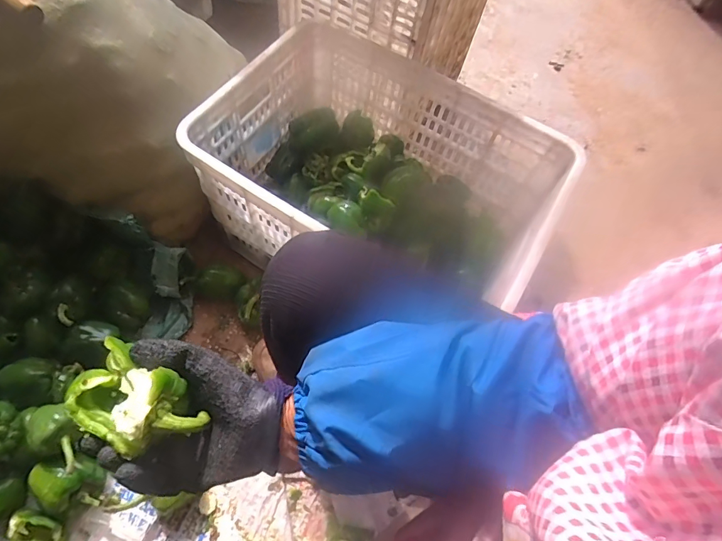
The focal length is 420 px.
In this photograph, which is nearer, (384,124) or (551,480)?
(551,480)

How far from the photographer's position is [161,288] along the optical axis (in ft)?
2.40

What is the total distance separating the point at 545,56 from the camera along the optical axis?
1.15 metres

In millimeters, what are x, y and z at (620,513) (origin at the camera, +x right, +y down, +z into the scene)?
(116, 108, 198)

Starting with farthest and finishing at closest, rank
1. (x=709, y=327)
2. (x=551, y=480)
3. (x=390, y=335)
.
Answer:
1. (x=390, y=335)
2. (x=551, y=480)
3. (x=709, y=327)

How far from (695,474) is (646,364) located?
6.0 cm

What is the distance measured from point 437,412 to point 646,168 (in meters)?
1.02

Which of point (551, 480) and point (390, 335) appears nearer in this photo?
point (551, 480)

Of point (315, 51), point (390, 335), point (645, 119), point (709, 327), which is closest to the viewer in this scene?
point (709, 327)

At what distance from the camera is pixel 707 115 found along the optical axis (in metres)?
1.11

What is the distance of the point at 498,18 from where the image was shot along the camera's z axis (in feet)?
4.03

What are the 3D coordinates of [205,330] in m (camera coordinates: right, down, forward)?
(-0.290, 0.110, 0.771)

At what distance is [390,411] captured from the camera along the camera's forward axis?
28.7 centimetres

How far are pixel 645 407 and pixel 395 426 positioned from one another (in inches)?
5.53

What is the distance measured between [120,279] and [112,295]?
0.03 metres

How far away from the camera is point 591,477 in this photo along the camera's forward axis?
21.0 centimetres

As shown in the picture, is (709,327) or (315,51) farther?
(315,51)

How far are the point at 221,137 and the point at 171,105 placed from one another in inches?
3.34

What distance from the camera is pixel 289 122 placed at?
2.701 feet

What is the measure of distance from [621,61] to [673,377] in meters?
1.29

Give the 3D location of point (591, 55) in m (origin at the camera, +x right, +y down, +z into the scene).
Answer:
(0.634, -0.594, 1.180)

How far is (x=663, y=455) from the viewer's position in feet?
0.56

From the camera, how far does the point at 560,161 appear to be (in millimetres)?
653
